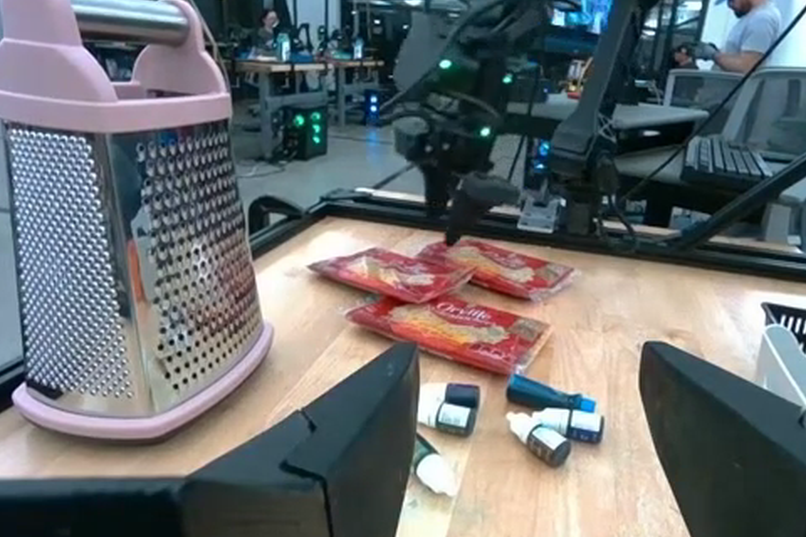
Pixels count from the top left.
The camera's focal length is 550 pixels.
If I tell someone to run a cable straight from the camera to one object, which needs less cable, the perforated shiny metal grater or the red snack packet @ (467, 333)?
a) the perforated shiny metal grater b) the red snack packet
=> a
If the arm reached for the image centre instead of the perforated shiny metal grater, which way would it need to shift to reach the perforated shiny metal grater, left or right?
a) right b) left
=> b
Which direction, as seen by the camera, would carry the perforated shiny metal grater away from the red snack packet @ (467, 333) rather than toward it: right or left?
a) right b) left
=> b
